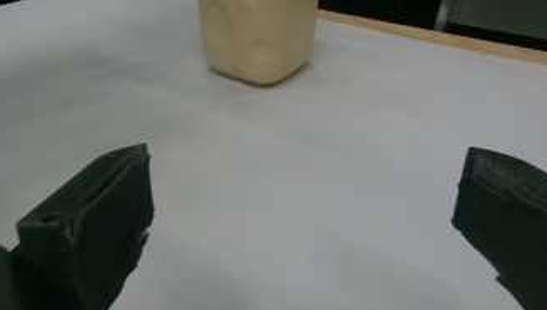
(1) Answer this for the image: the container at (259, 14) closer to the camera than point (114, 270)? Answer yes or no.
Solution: No.
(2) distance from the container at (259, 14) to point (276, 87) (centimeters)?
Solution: 6.7 cm.
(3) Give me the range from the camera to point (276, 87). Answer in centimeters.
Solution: 31.2 cm.
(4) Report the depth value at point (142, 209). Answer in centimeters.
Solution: 8.6 cm.
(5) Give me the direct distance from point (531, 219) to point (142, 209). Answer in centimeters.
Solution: 8.3 cm.
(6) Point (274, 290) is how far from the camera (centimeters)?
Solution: 16.5 cm.
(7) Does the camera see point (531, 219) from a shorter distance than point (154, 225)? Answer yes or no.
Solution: Yes.
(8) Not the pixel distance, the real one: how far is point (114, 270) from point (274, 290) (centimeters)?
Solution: 10.4 cm.
